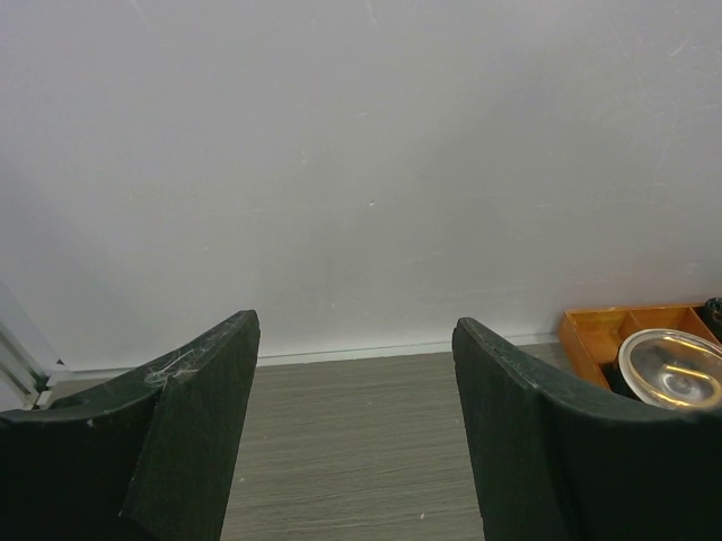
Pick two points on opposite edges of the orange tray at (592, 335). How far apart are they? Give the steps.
Real span: about 19.8 cm
Edges: (568, 358), (700, 304)
Span in pixels = sqrt((700 - 568)^2 + (358 - 304)^2) = 143 px
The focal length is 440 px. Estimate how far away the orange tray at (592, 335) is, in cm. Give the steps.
Distance = focal length * real span / span in pixels = 440 * 19.8 / 143 = 60.9 cm
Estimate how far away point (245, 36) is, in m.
0.364
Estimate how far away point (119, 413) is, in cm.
6.6
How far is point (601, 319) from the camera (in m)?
0.610
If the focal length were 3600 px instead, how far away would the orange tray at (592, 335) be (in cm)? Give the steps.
Distance = focal length * real span / span in pixels = 3600 * 19.8 / 143 = 498.5 cm
